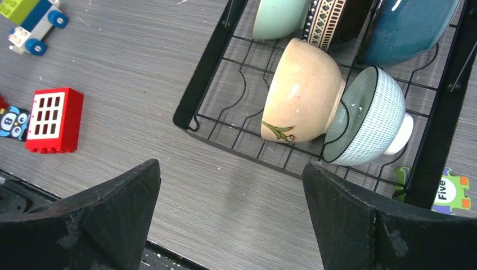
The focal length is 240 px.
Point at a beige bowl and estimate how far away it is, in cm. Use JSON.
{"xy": [307, 87], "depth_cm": 22.3}
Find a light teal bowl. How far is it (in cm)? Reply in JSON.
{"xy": [280, 18], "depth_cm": 28.0}
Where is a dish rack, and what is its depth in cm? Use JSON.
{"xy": [219, 111], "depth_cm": 36.0}
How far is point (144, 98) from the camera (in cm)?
38.7
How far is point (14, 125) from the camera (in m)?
0.397
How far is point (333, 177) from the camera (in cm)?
11.3
